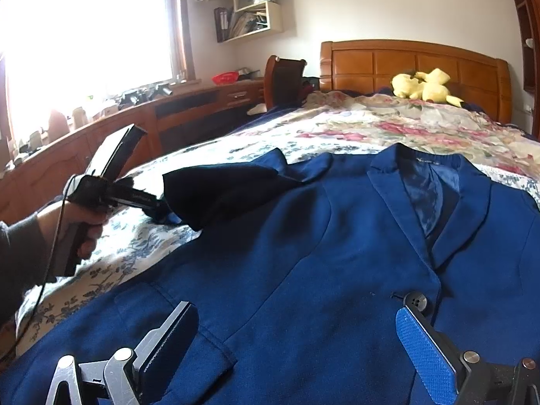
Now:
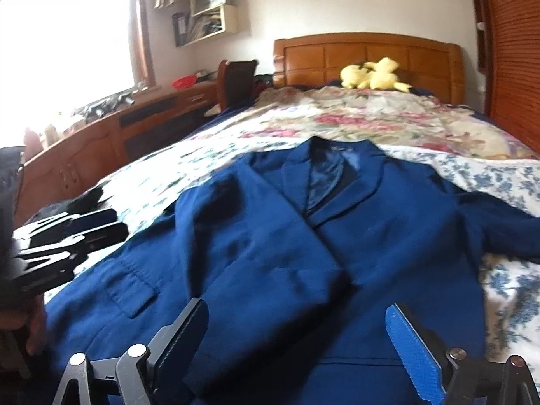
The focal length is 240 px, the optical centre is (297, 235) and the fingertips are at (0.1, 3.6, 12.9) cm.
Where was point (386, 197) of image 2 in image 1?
[501, 228]
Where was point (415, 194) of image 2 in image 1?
[537, 228]
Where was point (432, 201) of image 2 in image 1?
out of view
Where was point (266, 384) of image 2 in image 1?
out of view
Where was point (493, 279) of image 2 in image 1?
out of view
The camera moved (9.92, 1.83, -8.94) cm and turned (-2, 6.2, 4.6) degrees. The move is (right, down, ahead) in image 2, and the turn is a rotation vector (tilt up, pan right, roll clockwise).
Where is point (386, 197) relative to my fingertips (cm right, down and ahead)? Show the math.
Same point in image 1: (501, 228)
Lens distortion: too large to triangulate
Estimated depth: about 33.7 cm
Right of the camera: about 13.3 cm
Down from the camera: about -5.6 cm
From the fingertips = (right, down, depth) - fingertips = (13.3, -5.6, 33.7) - (0.1, 3.6, 12.9) = (13.2, -9.2, 20.8) cm
Between the fingers? no
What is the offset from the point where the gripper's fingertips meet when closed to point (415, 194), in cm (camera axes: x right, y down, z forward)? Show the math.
Same point in image 1: (537, 228)
Lens distortion: too large to triangulate
Estimated depth: about 31.0 cm
Right of the camera: about 17.0 cm
Down from the camera: about -5.9 cm
From the fingertips = (right, down, depth) - fingertips = (17.0, -5.9, 31.0) - (0.1, 3.6, 12.9) = (16.9, -9.5, 18.1) cm
Between the fingers? no
